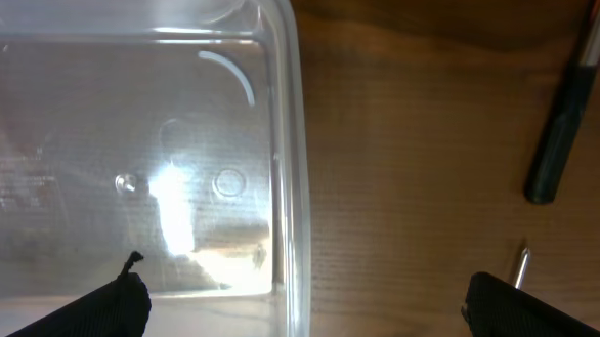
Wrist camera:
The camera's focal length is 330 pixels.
### Going by the photo, to move the container at (141, 127) to where the black handle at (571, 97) is, would you go right or left?
Right.

### Looking at this image, if the gripper moves 20 centimeters forward, will the fingertips travel beyond the container at (141, 127)? (Y/N)
Y.

